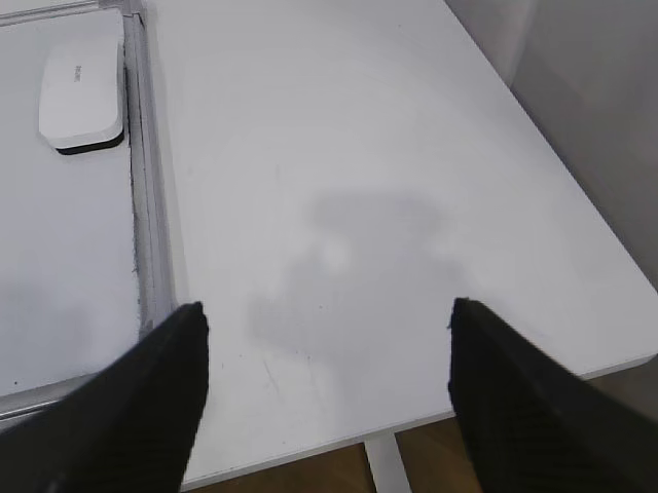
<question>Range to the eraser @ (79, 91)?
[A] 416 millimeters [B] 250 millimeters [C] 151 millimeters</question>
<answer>A</answer>
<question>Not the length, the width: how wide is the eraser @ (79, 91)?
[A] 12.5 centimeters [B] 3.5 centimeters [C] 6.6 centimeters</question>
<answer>C</answer>
